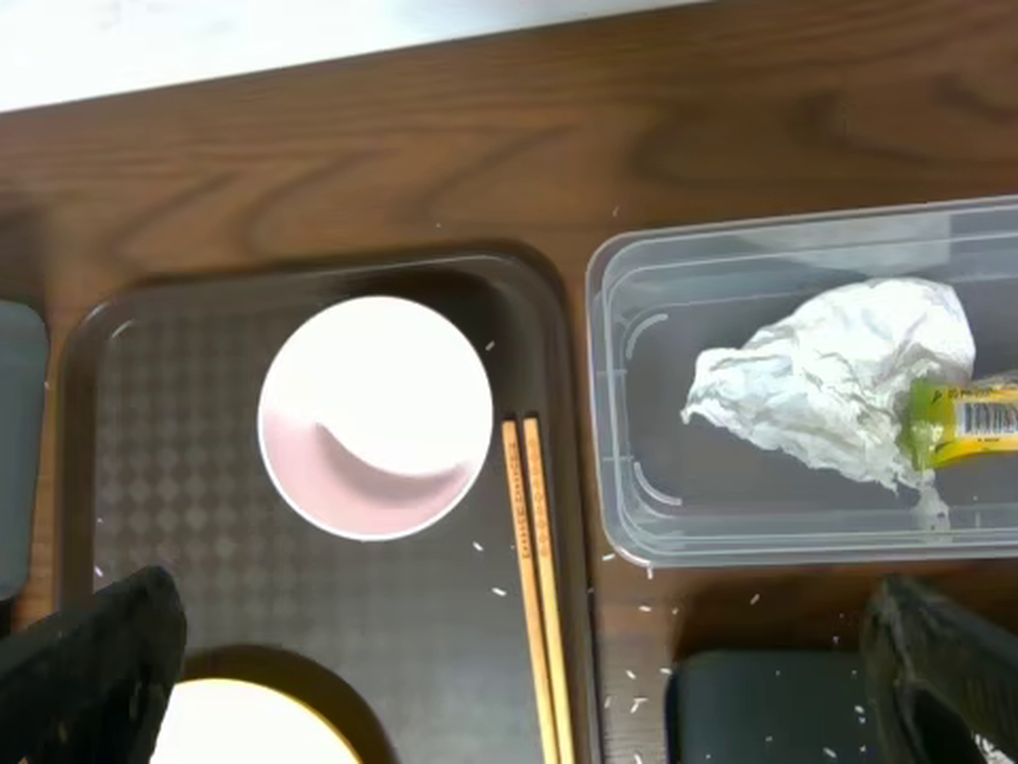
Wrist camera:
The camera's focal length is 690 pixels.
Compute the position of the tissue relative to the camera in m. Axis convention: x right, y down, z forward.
0.153, 0.002, 0.334
